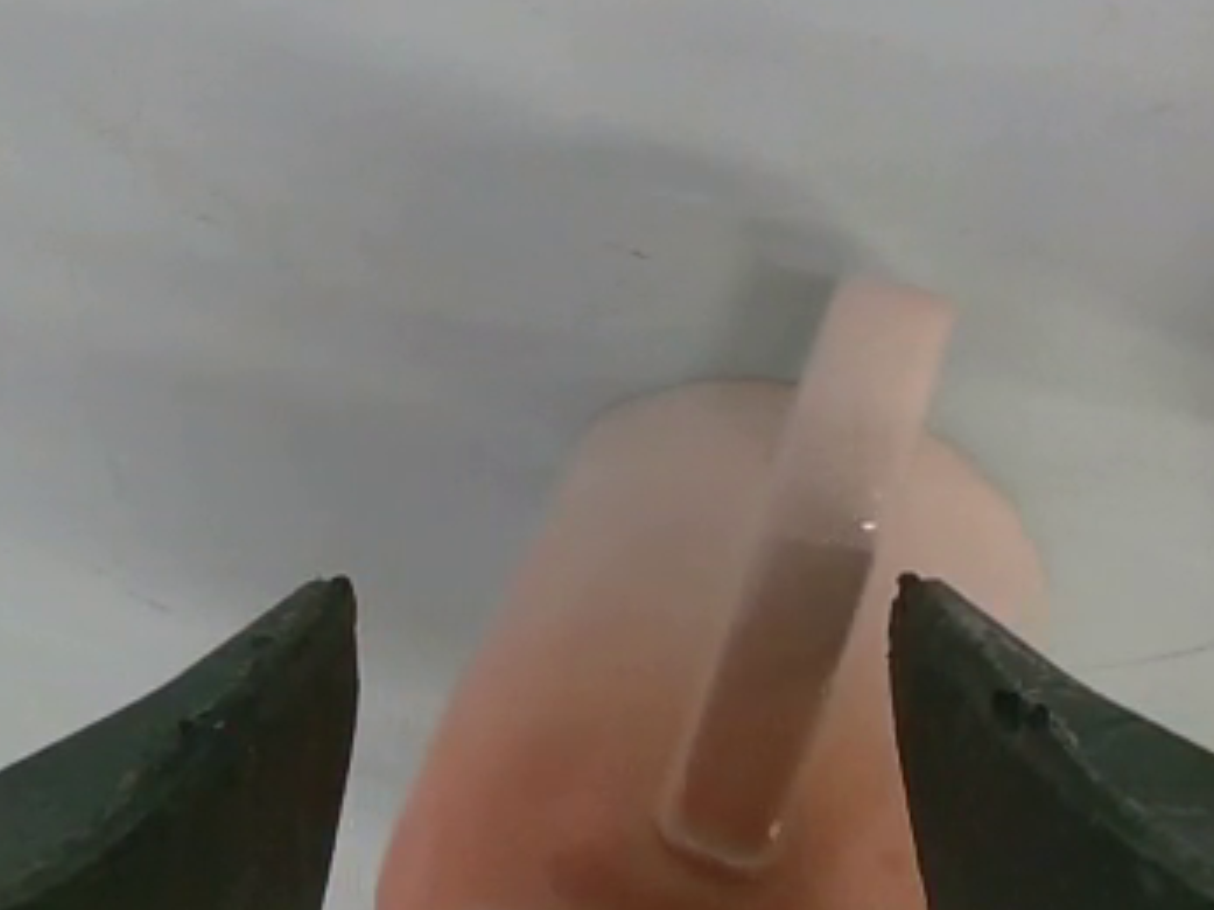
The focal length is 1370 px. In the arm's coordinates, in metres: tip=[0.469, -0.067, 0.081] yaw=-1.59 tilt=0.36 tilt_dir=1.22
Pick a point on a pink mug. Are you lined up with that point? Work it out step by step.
Pink mug: at (544, 778)
Going straight down, the gripper lands at: (782, 256)
Error right in the picture ≈ -0.008 m
Error up in the picture ≈ -0.029 m
Picture right, in the arm's axes = (cos(yaw), sin(yaw)) = (cos(-1.59), sin(-1.59)) = (-0.019, -1.000)
Picture up, in the arm's axes = (-sin(yaw), cos(yaw)) = (1.000, -0.019)
Move = error right · picture right + error up · picture up = -0.008 · (-0.019, -1.000) + (-0.029) · (1.000, -0.019) = (-0.029, 0.009) m
Target = tip + move = (0.469, -0.067) + (-0.029, 0.009) = (0.440, -0.058) m
Length of the move = √((-0.029)² + 0.009²) = 0.030 m
Lined up (within 0.02 m)? 0.030 ≥ 0.02, so no
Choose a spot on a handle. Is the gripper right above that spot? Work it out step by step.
Handle: at (799, 568)
Going straight down, the gripper lands at: (782, 256)
Error right in the picture ≈ 0.016 m
Error up in the picture ≈ -0.005 m
Picture right, in the arm's axes = (cos(yaw), sin(yaw)) = (cos(-1.59), sin(-1.59)) = (-0.019, -1.000)
Picture up, in the arm's axes = (-sin(yaw), cos(yaw)) = (1.000, -0.019)
Move = error right · picture right + error up · picture up = 0.016 · (-0.019, -1.000) + (-0.005) · (1.000, -0.019) = (-0.005, -0.016) m
Target = tip + move = (0.469, -0.067) + (-0.005, -0.016) = (0.464, -0.083) m
Length of the move = √((-0.005)² + (-0.016)²) = 0.017 m
Lined up (within 0.02 m)? 0.017 < 0.02, so yes
